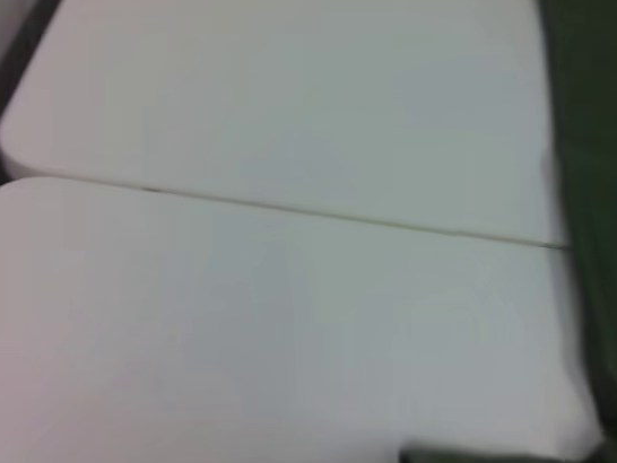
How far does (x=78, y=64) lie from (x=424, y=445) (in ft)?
0.903

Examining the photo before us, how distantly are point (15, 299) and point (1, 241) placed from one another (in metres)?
0.033

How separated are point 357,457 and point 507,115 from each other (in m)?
0.240

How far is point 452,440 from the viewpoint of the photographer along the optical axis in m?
0.278

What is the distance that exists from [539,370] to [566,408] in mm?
19

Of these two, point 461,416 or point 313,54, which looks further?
point 313,54

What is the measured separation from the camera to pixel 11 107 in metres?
0.360

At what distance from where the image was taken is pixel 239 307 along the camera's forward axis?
0.995 ft

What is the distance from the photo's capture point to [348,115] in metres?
0.398

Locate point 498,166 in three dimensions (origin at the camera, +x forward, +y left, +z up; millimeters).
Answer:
(388, -106, 36)

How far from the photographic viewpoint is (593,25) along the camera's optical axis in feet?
1.601

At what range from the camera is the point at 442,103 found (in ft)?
1.369

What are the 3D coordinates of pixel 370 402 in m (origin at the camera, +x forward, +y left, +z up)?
(0.283, -0.025, -0.070)

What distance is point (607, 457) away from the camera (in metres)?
0.282

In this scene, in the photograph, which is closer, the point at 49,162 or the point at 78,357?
the point at 78,357

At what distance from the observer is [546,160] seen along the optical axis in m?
0.397

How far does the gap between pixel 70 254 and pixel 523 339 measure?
0.681ft

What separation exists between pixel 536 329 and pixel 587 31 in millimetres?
260

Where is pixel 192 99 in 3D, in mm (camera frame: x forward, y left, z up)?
(386, 65, 74)

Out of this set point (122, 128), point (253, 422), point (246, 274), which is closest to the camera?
point (253, 422)

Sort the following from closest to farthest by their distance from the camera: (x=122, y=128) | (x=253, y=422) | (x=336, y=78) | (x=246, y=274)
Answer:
(x=253, y=422) → (x=246, y=274) → (x=122, y=128) → (x=336, y=78)

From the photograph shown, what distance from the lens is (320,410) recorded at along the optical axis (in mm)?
278
